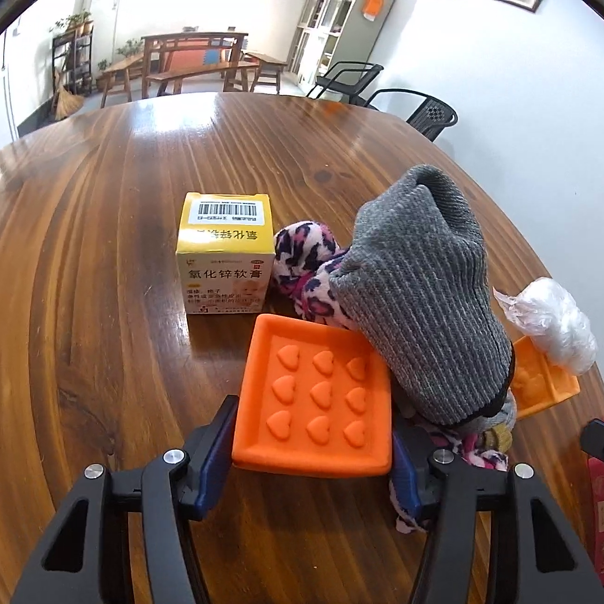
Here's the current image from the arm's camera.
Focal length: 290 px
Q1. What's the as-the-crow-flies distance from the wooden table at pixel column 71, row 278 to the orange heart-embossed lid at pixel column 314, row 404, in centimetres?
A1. roughly 18.2 centimetres

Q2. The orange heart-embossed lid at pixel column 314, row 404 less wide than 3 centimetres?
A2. no

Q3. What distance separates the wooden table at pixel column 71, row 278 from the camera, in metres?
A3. roughly 0.145 metres

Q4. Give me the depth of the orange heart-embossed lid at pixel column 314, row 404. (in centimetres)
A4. roughly 9.5 centimetres

